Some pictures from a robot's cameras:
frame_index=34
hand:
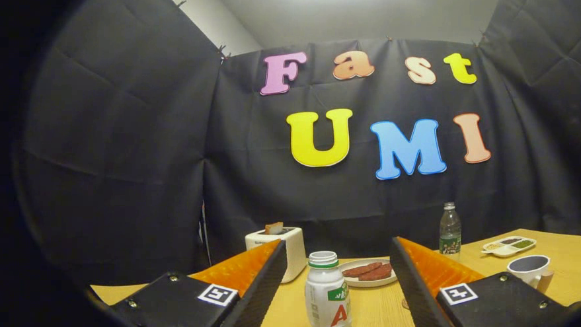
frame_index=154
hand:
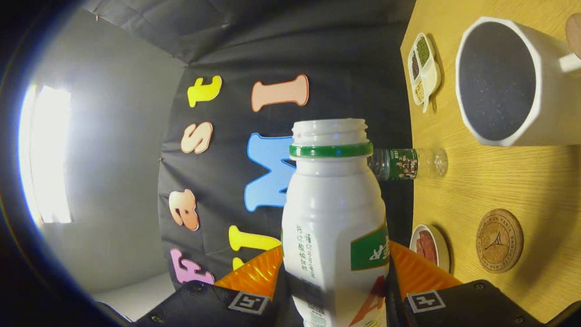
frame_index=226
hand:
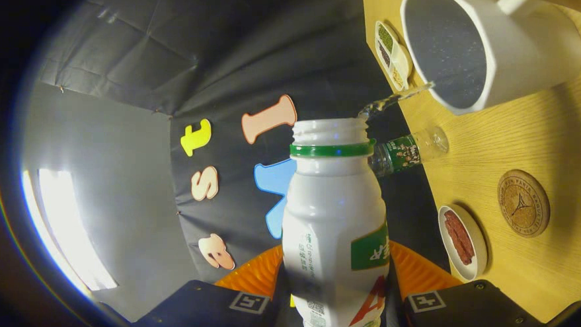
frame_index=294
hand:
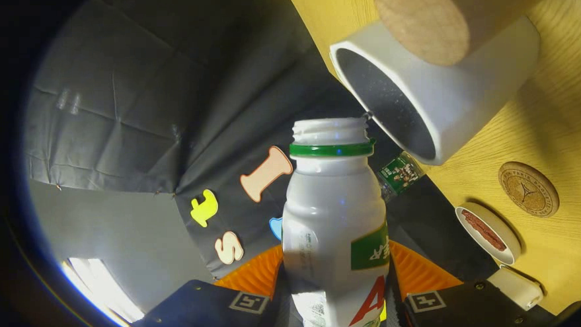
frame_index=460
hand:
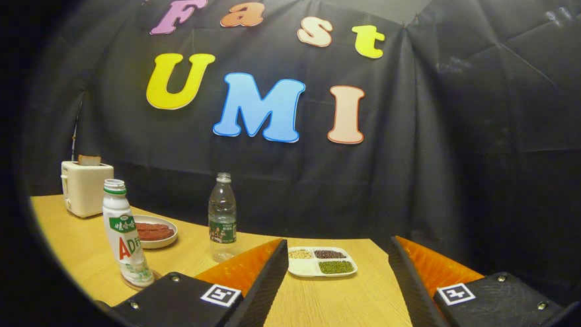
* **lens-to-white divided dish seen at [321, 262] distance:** 43.0 centimetres
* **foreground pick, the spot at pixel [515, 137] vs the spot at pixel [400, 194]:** the spot at pixel [515, 137]
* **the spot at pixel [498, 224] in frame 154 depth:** 15.5 centimetres
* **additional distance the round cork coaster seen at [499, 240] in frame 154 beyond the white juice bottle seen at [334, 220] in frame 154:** 6.3 centimetres
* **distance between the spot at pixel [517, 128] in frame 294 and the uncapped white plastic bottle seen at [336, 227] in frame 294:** 19.9 centimetres
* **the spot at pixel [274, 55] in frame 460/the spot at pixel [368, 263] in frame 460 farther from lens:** the spot at pixel [274, 55] in frame 460
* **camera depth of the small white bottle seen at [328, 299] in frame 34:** 22.7 centimetres
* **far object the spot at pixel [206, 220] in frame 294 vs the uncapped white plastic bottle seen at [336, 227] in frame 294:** the spot at pixel [206, 220] in frame 294
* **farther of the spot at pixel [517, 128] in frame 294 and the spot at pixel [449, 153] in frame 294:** the spot at pixel [517, 128] in frame 294
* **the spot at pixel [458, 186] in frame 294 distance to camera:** 36.7 centimetres
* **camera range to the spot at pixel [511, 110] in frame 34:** 70.0 centimetres
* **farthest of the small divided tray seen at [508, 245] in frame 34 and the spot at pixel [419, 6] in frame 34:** the spot at pixel [419, 6] in frame 34
